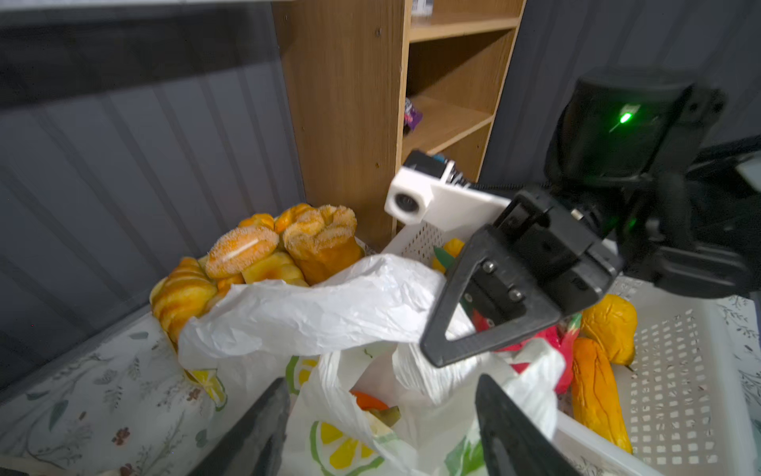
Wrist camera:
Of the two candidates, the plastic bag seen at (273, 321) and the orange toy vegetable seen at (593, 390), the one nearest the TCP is the plastic bag.
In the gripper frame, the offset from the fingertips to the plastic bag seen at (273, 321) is 2.4 inches left, 0.9 inches down and 2.3 inches forward.
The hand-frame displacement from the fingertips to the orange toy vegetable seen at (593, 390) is 9.3 inches right, 7.2 inches down and 5.0 inches forward.
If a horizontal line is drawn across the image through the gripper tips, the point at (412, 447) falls below it.
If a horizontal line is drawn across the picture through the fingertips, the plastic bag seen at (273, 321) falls above it.
